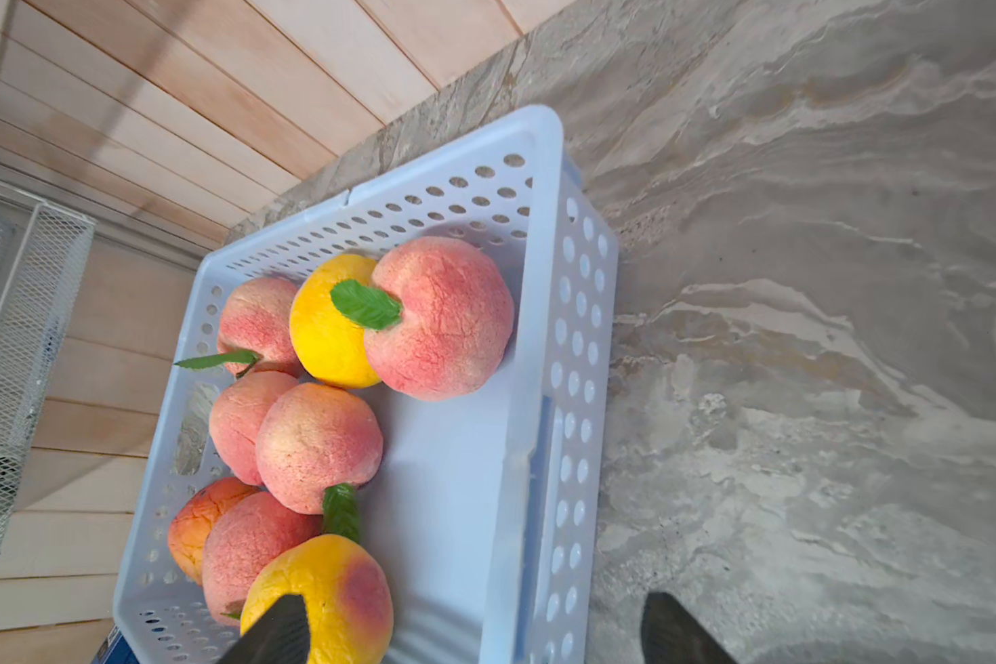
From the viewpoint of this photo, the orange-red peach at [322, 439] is 25.9 cm away.
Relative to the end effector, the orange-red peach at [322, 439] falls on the left.
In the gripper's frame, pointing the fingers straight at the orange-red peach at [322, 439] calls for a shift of 9.1 cm left and 6.4 cm down.
